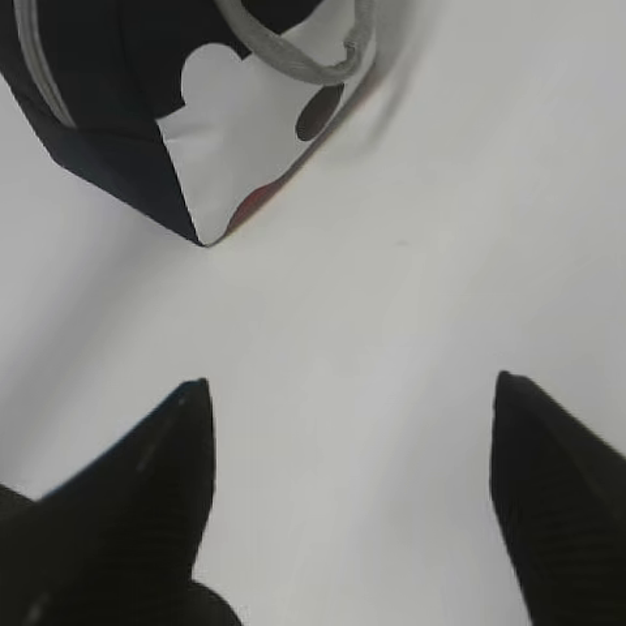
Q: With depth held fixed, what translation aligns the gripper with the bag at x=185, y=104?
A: It needs 8.5 cm to the left and 2.0 cm up.
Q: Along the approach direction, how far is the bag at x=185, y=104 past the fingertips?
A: 26.1 cm along the approach axis.
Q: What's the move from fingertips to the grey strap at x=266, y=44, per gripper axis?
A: 3.9 cm to the left, 5.1 cm up and 25.7 cm forward to reach the grey strap at x=266, y=44.
